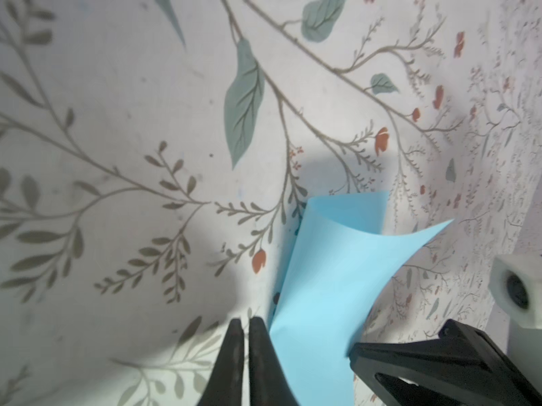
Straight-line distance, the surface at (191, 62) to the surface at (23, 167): 52 mm.
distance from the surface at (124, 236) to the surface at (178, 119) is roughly 38 mm
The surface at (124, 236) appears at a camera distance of 67 mm.
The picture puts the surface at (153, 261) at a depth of 74 mm.
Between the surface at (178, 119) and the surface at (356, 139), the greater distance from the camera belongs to the surface at (356, 139).
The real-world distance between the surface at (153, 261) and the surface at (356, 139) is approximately 113 mm.
